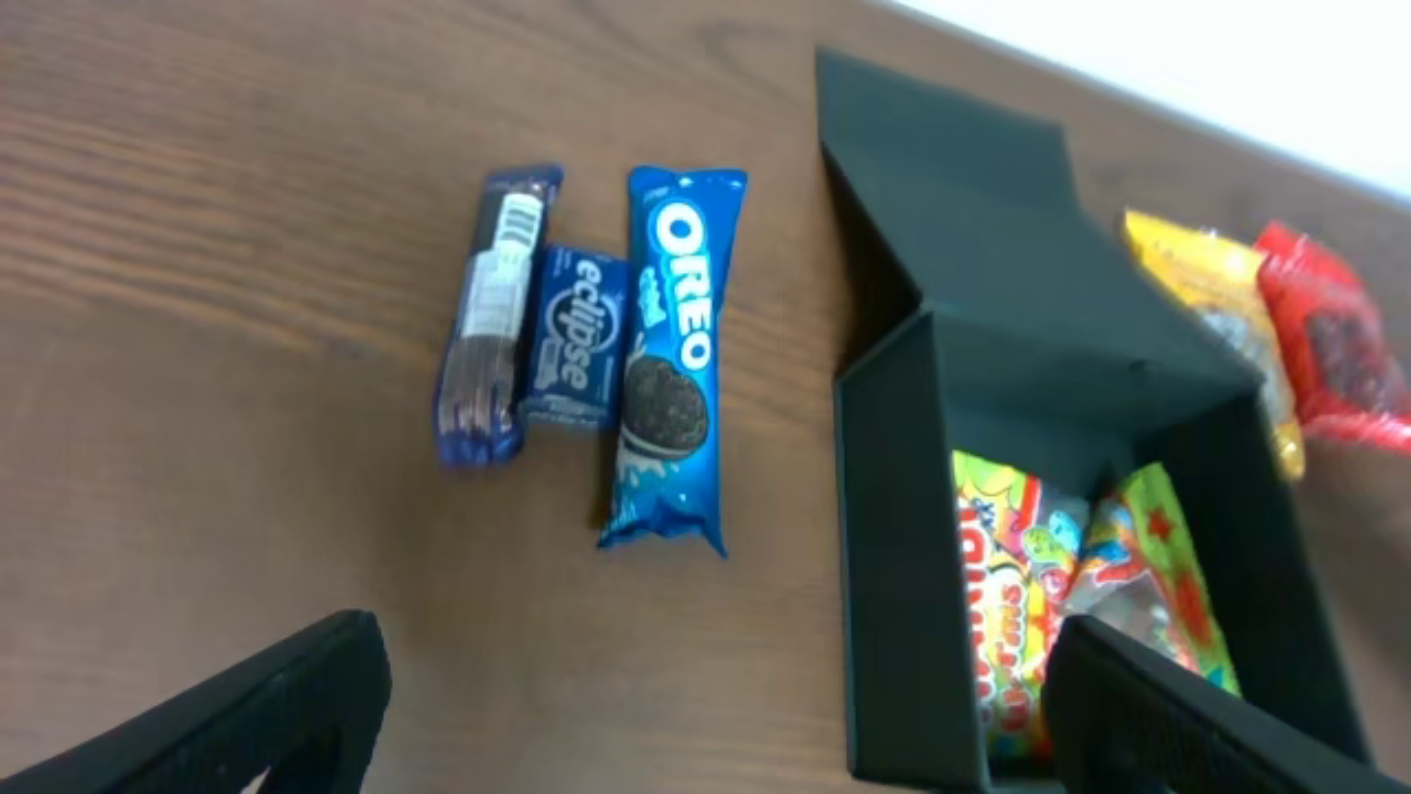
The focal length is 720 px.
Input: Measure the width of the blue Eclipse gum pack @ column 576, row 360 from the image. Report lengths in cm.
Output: 3.7 centimetres.
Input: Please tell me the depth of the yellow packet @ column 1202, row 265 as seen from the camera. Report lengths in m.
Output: 0.481 metres.
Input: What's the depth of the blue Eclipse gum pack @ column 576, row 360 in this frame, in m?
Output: 0.297 metres.
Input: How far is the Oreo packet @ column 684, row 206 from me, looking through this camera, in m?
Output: 0.331 metres.
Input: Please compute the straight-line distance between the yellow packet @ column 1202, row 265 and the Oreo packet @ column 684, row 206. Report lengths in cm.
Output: 37.7 centimetres.
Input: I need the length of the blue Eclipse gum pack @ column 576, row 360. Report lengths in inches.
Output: 3.1 inches.
